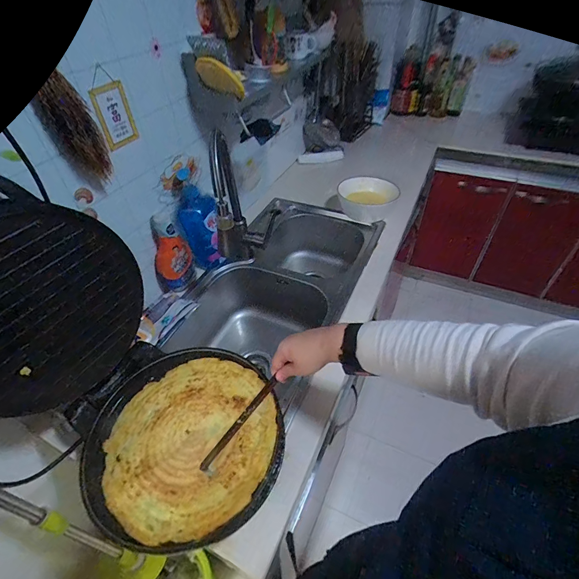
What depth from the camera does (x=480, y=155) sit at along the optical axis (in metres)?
1.55

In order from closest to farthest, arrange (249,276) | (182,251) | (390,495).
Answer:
1. (182,251)
2. (249,276)
3. (390,495)

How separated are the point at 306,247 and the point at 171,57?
0.69 meters

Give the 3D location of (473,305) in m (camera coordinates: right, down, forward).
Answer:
(1.109, 0.095, 2.017)

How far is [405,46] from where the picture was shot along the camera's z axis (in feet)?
4.71

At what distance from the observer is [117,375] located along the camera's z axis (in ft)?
2.01

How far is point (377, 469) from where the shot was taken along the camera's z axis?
1.32 metres

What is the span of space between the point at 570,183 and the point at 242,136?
137.2 cm

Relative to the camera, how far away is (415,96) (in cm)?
164.2

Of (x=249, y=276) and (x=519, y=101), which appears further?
(x=519, y=101)

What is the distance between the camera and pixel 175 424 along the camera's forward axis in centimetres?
57.3

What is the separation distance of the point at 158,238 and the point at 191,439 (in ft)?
1.49

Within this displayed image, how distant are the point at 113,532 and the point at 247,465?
199mm

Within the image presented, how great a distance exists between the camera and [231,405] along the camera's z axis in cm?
59.6

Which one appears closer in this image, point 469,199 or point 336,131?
point 336,131

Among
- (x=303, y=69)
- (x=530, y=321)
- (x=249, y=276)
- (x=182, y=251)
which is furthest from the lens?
(x=530, y=321)

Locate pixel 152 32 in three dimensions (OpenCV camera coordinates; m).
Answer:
(-0.254, -0.476, 0.620)

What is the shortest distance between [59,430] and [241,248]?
57.5 centimetres

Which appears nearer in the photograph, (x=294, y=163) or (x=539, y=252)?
(x=294, y=163)

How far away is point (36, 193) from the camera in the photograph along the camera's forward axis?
490 millimetres

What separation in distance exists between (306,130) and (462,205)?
945mm

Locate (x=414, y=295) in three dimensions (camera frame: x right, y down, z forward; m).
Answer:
(0.788, 0.038, 2.111)

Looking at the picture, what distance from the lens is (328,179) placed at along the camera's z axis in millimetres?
1397
